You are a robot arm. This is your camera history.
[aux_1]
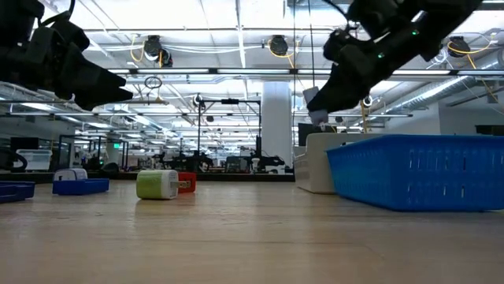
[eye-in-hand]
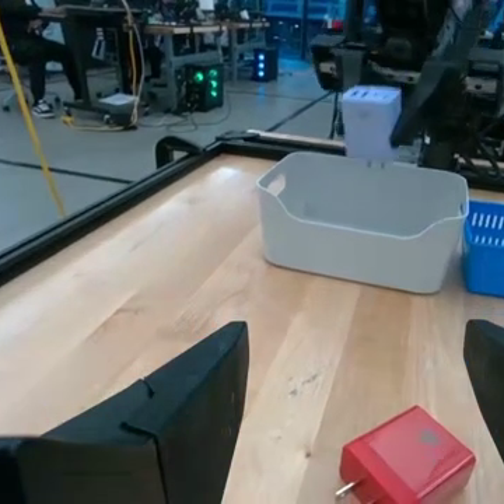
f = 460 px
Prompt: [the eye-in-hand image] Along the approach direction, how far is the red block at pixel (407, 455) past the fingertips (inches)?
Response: 3.5 inches.

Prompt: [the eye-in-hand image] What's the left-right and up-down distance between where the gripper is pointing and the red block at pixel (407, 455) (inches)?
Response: Right: 1.5 inches / down: 4.8 inches.

